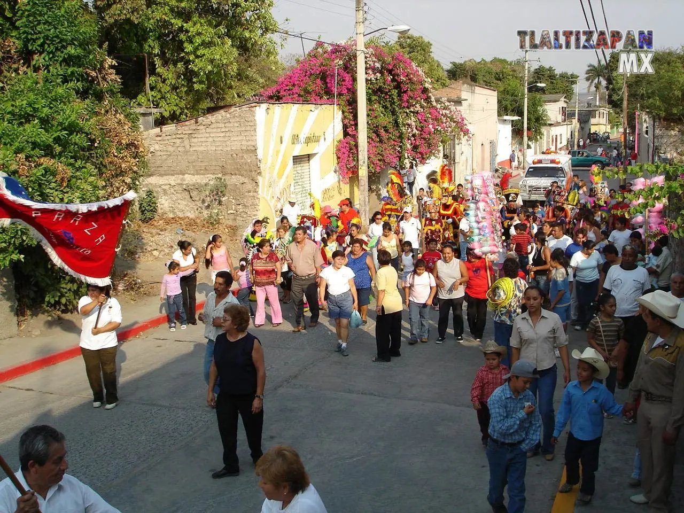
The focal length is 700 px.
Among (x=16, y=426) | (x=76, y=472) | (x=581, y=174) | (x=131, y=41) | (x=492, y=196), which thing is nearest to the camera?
(x=76, y=472)

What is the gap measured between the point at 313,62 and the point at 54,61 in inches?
537

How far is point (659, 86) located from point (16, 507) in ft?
120

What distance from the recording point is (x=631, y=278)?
8.50 m

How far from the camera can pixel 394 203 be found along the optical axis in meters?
17.8

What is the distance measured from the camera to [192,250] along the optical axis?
457 inches

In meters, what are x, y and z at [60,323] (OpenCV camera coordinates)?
(-4.66, 1.10, 11.56)

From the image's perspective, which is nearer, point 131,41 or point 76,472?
point 76,472

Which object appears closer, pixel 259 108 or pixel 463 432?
pixel 463 432

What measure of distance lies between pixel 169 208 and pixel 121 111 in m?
7.35

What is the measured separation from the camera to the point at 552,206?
17375mm

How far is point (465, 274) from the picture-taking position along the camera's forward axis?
1051 centimetres

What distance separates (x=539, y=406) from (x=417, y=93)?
19902mm

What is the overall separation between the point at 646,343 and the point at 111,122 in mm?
9562

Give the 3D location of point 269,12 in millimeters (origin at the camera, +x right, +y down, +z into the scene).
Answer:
(-2365, -7927, 22625)

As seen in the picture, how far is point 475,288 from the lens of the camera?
10.6m

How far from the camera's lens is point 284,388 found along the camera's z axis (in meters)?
8.78

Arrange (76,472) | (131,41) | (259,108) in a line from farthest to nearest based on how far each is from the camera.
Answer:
(131,41) > (259,108) > (76,472)

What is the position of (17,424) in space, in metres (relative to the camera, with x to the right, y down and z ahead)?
(-3.62, 1.87, 7.78)

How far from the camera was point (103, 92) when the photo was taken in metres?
12.4

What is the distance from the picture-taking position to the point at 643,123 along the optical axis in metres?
43.1

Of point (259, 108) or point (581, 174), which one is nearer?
point (259, 108)

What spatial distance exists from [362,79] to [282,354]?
11.7m
